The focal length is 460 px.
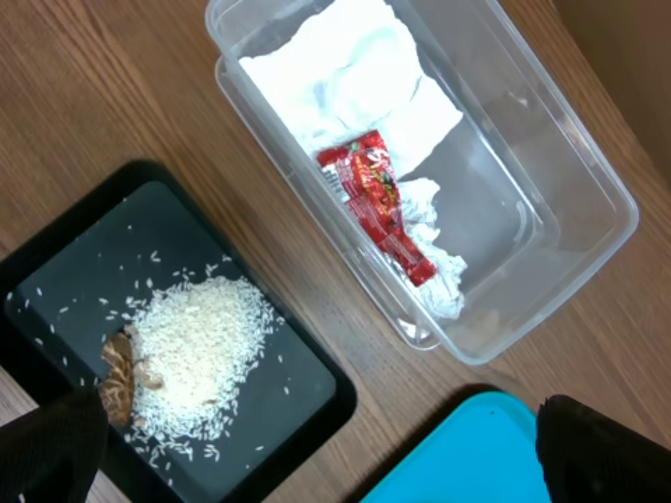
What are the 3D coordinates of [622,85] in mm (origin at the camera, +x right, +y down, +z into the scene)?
(288, -166, 457)

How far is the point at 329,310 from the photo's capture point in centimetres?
41.0

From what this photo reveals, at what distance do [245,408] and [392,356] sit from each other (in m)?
0.14

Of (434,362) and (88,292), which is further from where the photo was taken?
(434,362)

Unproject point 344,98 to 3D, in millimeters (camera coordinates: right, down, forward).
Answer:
(8, -129, 384)

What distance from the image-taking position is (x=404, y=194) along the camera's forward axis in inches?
15.91

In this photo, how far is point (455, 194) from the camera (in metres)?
0.43

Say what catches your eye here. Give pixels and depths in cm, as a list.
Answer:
- red wrapper [380,203]: 38.3 cm

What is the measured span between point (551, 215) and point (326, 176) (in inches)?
8.80

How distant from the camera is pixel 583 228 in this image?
1.294 ft

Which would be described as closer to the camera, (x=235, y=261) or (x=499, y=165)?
(x=235, y=261)

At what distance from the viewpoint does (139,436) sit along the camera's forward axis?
0.37 meters

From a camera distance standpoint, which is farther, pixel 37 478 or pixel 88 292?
pixel 88 292

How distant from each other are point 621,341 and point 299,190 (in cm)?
36.0

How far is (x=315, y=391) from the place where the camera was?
0.40m

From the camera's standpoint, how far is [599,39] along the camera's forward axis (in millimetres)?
449

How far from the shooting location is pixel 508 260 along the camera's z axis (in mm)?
438

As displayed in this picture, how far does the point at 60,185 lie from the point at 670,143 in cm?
56.5
